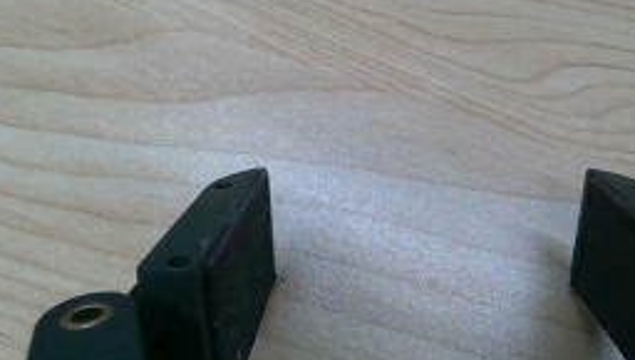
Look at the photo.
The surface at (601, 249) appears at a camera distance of 0.081m.
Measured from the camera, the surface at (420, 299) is 0.105m away.
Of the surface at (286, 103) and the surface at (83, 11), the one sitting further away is the surface at (83, 11).
